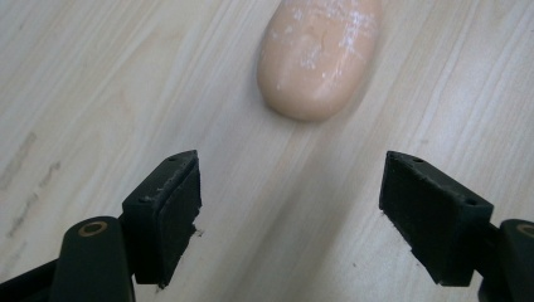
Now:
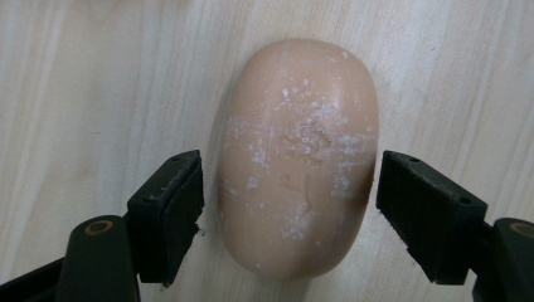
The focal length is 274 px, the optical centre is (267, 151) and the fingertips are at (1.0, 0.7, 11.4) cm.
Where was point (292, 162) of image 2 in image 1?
[316, 21]
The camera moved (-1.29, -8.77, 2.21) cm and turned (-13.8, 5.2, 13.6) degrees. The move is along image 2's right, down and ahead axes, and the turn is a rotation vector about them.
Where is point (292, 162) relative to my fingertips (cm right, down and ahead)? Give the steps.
In image 1: (316, 21)
Lens distortion: small
Corrected for the turn = (316, 21) rotated by (13.8, -5.2, -13.6) degrees = (251, -77)
Shift in y = -77 - 162 = -239 px
Pixels from centre = -77 - 151 = -228 px
Depth = (focal length * move down - pixels from centre * move ahead) / shift = (274 * (-8.77) - (-228) * 2.21) / (-239) = (-2402.98 - (-503.88)) / (-239) = -1899.1 / (-239) = 7.9 cm
Right of the camera = (x - centre x) * depth / focal length = (292 - 267) * 7.9 / 274 = 0.7 cm
Down from the camera = (y - centre y) * depth / focal length = (162 - 151) * 7.9 / 274 = 0.3 cm
From the fingertips = (right, down, depth) - fingertips = (0.7, 0.3, 7.9) - (1.0, 0.7, 11.4) = (-0.3, -0.4, -3.5) cm
Between the fingers? maybe
